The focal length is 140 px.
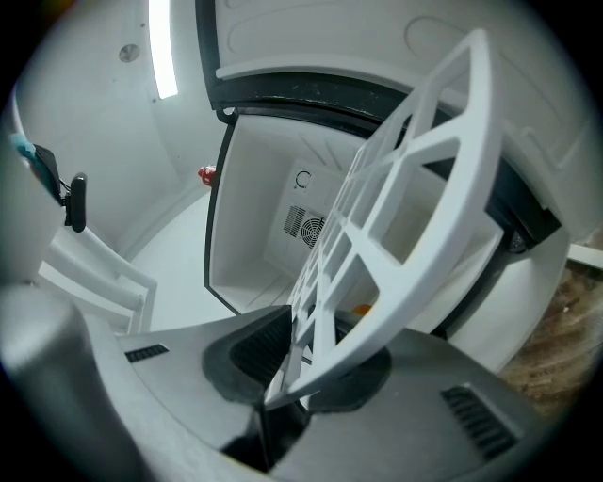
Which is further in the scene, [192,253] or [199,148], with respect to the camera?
[199,148]

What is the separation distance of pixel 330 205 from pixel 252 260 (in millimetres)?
285

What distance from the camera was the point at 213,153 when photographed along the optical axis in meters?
1.81

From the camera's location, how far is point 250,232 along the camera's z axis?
0.36 m

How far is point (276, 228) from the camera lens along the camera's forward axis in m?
0.43

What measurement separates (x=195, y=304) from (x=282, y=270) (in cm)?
75.1

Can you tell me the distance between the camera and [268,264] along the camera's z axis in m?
0.46

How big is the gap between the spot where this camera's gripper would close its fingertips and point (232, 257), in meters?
0.29

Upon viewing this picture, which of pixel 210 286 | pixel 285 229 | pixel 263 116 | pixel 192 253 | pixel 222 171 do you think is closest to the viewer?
pixel 263 116

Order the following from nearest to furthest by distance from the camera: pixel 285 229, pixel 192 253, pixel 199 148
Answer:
pixel 285 229 < pixel 192 253 < pixel 199 148

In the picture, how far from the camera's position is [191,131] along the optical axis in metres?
1.33

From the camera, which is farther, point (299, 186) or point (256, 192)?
point (299, 186)

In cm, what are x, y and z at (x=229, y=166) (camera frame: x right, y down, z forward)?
(-12.5, -12.5, 21.0)

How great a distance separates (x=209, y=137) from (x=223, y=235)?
2.33 meters

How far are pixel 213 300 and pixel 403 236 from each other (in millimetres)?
998

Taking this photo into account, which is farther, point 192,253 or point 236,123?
point 192,253

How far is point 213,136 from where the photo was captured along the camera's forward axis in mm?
1633

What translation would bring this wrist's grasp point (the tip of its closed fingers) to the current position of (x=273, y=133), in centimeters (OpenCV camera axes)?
(-4.1, -22.6, 9.0)

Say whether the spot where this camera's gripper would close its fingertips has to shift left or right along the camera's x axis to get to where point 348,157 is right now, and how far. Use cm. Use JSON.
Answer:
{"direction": "right", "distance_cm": 7.6}

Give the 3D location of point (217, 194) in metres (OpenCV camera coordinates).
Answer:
(-0.155, -0.082, 0.227)

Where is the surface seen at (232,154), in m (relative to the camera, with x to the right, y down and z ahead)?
(-0.119, -0.143, 0.203)

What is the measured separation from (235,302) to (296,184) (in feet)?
1.12

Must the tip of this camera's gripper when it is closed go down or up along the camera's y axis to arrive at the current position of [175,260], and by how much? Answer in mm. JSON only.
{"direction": "down", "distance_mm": 110}

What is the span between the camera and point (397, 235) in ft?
0.92

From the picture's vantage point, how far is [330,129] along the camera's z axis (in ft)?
0.45

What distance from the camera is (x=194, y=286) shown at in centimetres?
80.5
